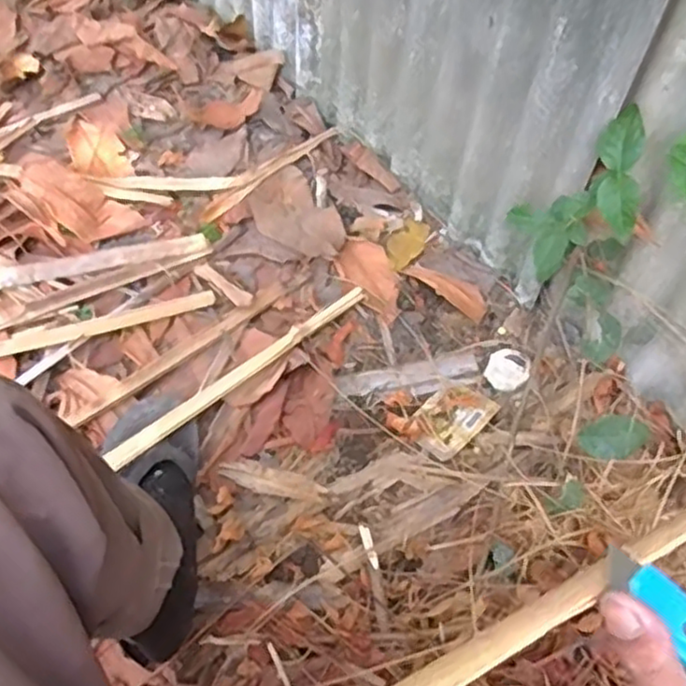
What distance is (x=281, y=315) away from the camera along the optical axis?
3.225ft

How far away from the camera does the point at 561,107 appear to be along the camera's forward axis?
0.776 meters

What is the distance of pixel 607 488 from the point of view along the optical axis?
822 mm

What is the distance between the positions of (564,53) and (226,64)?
0.754m

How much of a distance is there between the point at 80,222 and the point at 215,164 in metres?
0.242

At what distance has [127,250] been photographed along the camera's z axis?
3.384ft

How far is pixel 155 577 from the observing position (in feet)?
1.981

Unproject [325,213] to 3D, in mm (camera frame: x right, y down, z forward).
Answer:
(-25, -190, 1034)

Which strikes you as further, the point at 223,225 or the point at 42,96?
the point at 42,96

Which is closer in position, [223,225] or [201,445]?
[201,445]

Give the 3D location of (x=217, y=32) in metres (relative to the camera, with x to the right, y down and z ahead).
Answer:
(-0.235, -0.582, 1.315)

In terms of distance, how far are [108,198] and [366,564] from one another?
0.701m

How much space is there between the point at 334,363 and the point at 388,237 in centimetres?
21.8

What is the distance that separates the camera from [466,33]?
837 mm

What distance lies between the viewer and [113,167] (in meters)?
1.146

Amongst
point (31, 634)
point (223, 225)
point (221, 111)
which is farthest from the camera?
point (221, 111)

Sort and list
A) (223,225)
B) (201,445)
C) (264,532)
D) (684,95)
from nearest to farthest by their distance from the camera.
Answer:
(684,95), (264,532), (201,445), (223,225)

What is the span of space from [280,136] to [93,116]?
33.0cm

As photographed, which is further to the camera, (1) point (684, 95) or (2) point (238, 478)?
(2) point (238, 478)

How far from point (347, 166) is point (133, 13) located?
58.8 centimetres

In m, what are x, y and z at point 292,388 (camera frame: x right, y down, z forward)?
(-0.065, 0.058, 0.895)

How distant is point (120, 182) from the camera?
1.130 metres

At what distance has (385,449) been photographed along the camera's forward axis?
2.875ft
